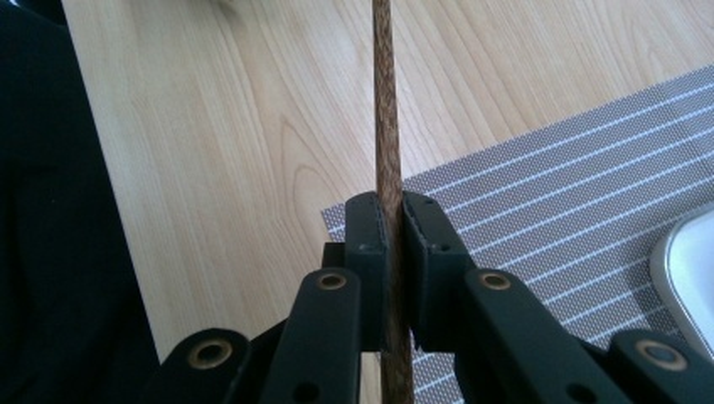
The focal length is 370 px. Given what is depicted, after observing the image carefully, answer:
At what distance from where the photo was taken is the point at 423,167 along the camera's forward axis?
206 millimetres

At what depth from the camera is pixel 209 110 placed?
0.209 metres

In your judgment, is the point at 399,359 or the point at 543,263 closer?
the point at 399,359

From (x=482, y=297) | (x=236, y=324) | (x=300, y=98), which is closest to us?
(x=482, y=297)

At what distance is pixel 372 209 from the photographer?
0.096m

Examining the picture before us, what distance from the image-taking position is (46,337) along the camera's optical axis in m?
0.190

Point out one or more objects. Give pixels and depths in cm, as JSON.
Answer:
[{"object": "placemat", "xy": [575, 228], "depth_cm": 20.1}, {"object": "chopstick", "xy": [388, 169], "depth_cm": 10.6}]

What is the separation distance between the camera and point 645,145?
21.5 cm

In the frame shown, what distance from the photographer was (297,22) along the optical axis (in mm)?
226

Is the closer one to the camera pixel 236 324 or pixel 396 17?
pixel 236 324

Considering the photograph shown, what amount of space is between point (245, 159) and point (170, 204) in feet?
0.150

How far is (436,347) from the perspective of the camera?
7.9cm

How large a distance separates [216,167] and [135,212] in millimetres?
48

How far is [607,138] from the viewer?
0.215 meters

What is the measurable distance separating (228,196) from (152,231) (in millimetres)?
43

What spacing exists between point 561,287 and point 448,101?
4.73 inches

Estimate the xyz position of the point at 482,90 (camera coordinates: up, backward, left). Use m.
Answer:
(0.067, -0.220, -0.076)

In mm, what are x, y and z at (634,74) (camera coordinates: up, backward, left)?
(79, -227, -173)
